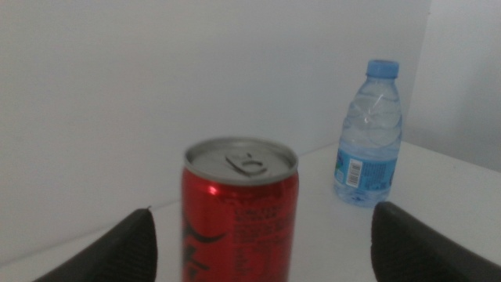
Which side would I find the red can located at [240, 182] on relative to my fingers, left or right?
Pretty sure it's left.
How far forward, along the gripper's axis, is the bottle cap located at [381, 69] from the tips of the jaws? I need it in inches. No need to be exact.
10 in from the fingertips.
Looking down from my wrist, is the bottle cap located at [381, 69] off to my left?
no
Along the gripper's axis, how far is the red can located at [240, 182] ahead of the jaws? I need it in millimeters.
Close to 74 mm.
